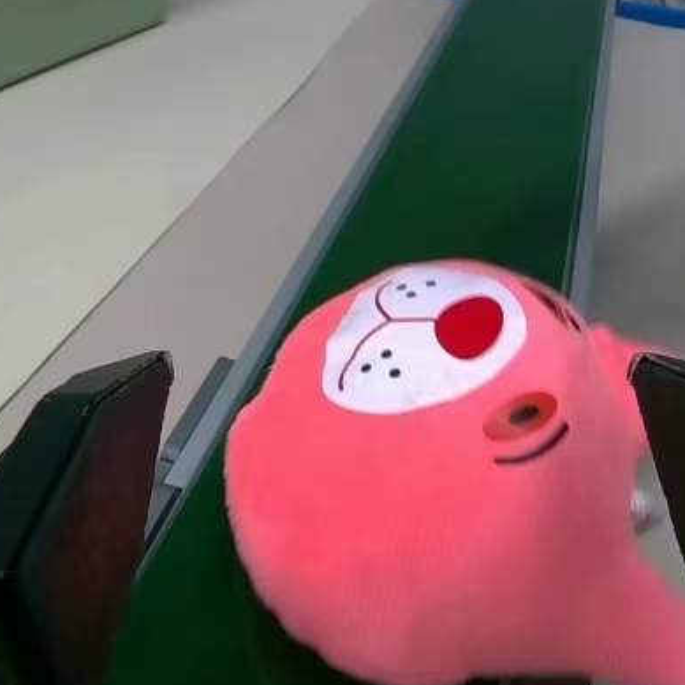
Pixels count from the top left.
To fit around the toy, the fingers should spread 8.3 centimeters.
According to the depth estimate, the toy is 13.0 centimeters from the camera.
